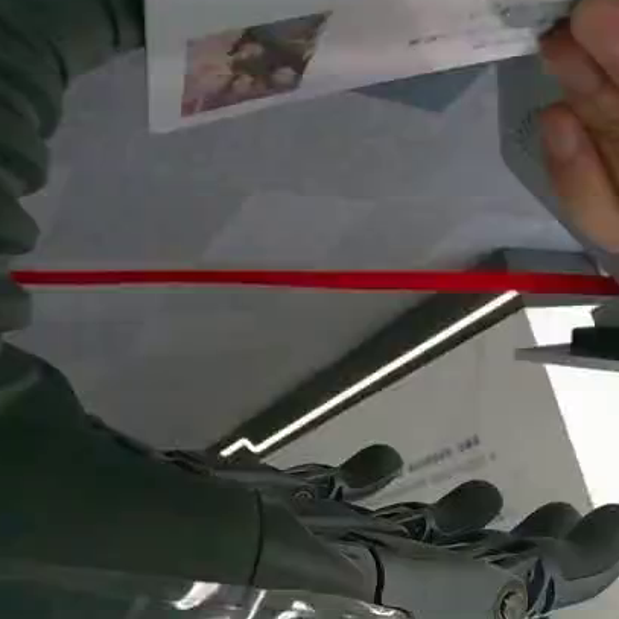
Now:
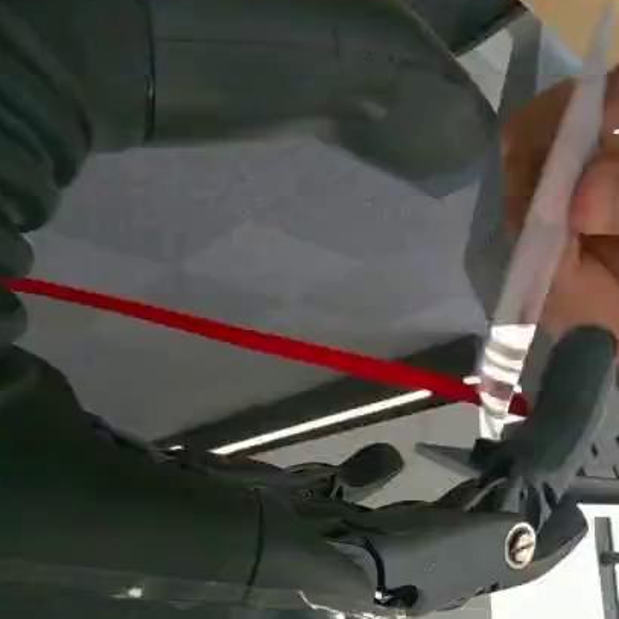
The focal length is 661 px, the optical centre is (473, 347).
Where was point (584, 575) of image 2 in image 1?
out of view
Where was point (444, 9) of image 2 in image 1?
out of view
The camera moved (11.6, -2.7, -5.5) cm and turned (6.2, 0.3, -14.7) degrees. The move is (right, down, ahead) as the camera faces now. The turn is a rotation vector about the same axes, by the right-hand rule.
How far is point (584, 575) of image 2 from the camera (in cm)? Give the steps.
Same point in image 1: out of view, so can't triangulate
Depth by eye ≈ 346.8 cm
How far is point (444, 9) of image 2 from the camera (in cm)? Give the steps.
Same point in image 1: out of view, so can't triangulate
Depth by eye ≈ 138.8 cm
